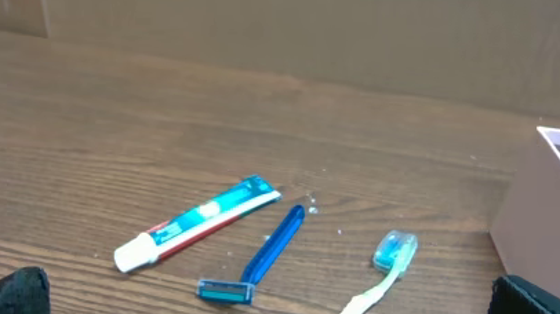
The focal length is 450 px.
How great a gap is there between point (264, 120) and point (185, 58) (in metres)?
0.20

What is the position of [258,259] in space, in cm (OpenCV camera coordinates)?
(-1.5, 7.1, 31.7)

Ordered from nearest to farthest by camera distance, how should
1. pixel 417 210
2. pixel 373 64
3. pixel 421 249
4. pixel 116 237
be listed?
pixel 116 237 < pixel 421 249 < pixel 417 210 < pixel 373 64

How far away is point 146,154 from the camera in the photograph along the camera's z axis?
0.42 m

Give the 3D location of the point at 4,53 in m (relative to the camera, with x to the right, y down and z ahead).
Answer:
(-0.369, -0.140, 0.585)

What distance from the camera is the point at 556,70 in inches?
21.92

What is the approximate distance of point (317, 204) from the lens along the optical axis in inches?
15.30

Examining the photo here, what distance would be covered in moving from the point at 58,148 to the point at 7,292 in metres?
0.37

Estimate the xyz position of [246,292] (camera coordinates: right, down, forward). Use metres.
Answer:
(-0.021, 0.085, 0.287)

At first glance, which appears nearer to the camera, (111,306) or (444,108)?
(111,306)

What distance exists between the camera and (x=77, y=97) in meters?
0.50

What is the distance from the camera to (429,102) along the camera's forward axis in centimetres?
58.8

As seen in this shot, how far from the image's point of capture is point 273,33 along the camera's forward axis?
1.921 ft

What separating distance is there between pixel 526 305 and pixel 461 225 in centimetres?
32.0

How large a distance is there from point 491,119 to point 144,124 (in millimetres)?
423

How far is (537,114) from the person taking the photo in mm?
592

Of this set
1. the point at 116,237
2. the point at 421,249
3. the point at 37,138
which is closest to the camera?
the point at 116,237

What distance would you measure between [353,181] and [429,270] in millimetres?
113

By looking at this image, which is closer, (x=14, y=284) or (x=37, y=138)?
(x=14, y=284)

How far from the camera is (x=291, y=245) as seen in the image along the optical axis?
34.3 centimetres

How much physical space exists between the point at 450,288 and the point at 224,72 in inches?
15.71

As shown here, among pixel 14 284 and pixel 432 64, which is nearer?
pixel 14 284

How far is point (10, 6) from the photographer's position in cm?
62.3
